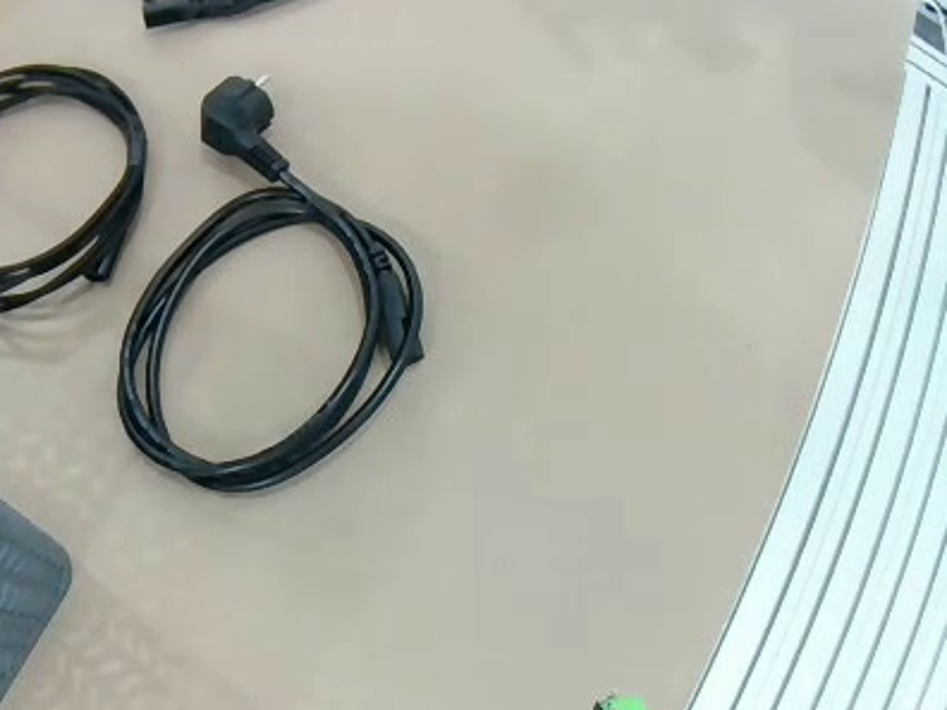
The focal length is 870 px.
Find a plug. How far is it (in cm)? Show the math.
Pixel: (240, 111)
Edges: (205, 141), (268, 125)
Span in pixels = √((268 − 205)² + (141 − 125)²) = 65 px
Real span ≈ 3.5 cm
Distance = focal length × real span / span in pixels = 870 × 3.5 / 65 = 46.8 cm
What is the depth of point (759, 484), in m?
0.420
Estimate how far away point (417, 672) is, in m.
0.402
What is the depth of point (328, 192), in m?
0.457
